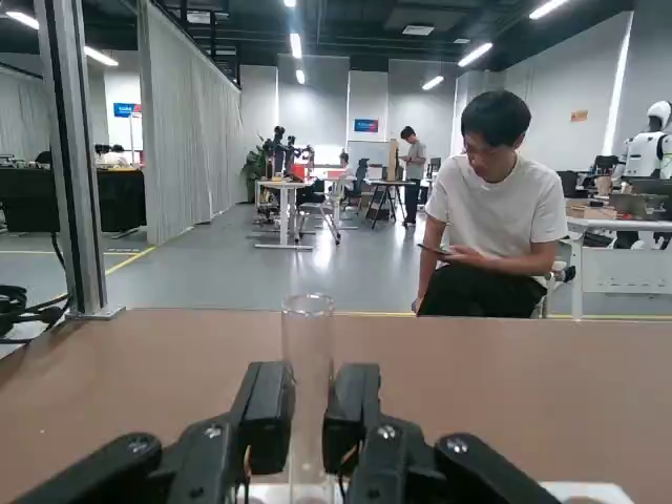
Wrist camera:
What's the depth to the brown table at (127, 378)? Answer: 0.44 metres
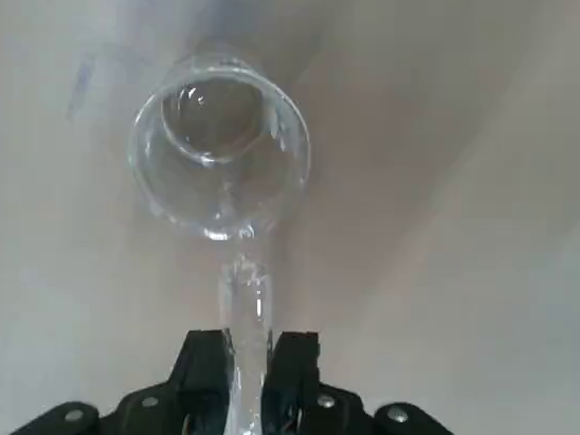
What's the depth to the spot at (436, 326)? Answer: 0.38 metres
